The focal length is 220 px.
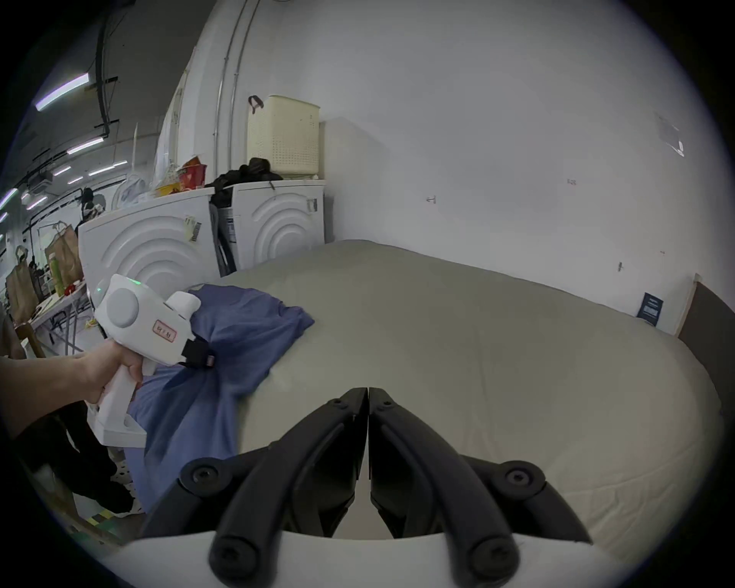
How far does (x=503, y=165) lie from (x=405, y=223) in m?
0.557

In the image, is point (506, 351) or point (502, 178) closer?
point (506, 351)

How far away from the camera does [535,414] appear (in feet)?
0.741

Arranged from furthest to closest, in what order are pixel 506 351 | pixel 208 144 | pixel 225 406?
pixel 208 144, pixel 506 351, pixel 225 406

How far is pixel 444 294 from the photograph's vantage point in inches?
23.01

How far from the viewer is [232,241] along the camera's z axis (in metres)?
0.801

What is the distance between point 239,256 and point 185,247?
24.7cm

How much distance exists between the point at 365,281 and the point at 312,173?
0.879 meters

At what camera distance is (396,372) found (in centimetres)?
32.6

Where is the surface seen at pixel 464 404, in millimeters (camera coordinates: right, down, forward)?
(137, 155, 264)

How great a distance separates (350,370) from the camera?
32.8cm

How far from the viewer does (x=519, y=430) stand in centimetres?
21.0

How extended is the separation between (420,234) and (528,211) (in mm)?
529

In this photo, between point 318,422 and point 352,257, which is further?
point 352,257

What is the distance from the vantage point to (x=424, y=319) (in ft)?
1.531

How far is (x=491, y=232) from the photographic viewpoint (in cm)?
83.8

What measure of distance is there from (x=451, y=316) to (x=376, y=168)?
92.0cm

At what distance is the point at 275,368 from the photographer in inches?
12.65

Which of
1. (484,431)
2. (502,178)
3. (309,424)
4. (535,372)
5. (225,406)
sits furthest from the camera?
(502,178)

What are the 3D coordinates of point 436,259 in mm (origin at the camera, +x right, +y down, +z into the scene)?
(303, -155, 921)

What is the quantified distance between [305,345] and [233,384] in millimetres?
147

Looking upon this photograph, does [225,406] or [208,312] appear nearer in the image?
[225,406]

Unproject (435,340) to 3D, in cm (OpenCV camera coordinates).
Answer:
(13.0, 8.7, 39.9)
